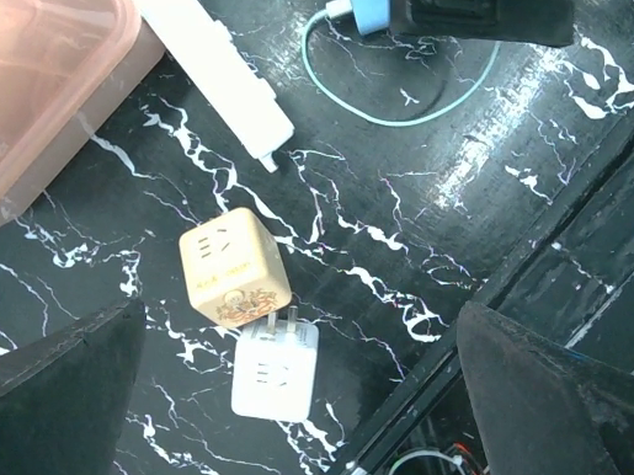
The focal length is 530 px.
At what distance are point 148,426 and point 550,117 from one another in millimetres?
402

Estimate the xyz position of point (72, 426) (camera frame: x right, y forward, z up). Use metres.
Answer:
(-0.049, 0.103, -0.038)

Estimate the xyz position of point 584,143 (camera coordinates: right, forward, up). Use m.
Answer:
(0.192, 0.386, 0.068)

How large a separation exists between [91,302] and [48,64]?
0.228m

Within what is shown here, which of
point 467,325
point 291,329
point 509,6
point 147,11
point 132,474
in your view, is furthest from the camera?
point 132,474

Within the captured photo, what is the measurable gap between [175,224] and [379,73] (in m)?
0.189

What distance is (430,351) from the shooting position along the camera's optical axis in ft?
1.389

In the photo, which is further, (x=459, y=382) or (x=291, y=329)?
(x=459, y=382)

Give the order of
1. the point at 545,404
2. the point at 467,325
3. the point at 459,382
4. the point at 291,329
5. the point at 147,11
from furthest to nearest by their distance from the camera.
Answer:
the point at 459,382 → the point at 291,329 → the point at 147,11 → the point at 467,325 → the point at 545,404

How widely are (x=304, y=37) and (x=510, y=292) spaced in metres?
0.245

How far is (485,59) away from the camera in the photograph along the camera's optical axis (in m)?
0.376

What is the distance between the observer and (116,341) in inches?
5.01

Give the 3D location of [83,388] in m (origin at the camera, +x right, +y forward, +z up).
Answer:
(-0.049, 0.109, -0.031)

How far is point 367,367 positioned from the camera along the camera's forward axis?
0.428m

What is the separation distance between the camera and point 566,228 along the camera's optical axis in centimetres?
40.1

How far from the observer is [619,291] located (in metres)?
0.405

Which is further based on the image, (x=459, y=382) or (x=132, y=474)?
(x=132, y=474)

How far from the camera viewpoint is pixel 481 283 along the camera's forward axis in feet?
1.345

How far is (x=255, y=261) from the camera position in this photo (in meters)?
0.338

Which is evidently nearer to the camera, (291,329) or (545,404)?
(545,404)

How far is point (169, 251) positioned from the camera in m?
0.414

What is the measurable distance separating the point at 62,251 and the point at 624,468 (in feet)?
1.388

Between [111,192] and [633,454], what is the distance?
395mm
